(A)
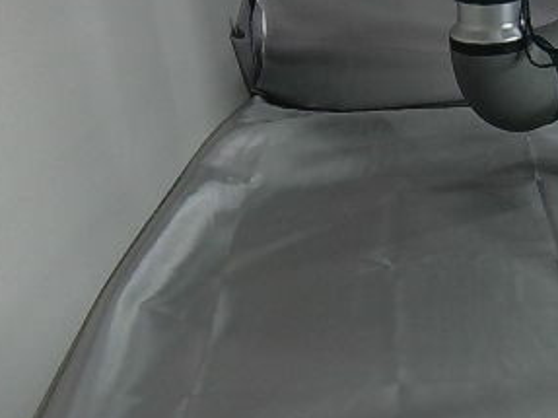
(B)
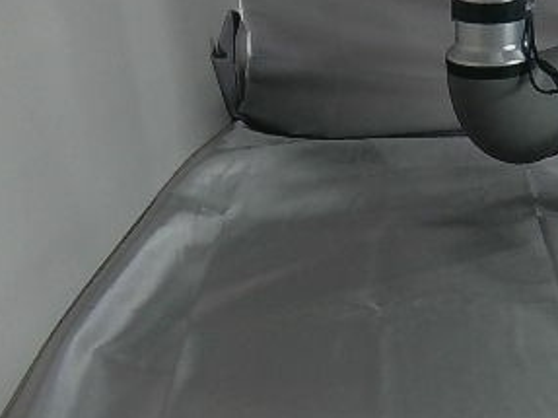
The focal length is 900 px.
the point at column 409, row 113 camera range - 1.34 metres.
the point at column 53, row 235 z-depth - 0.81 metres.
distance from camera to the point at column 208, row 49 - 1.25 metres.
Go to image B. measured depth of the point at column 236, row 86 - 1.33 metres.
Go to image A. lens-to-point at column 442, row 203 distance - 1.08 metres.
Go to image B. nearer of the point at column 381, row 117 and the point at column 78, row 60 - The point at column 78, row 60.
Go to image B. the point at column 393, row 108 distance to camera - 1.35 metres.
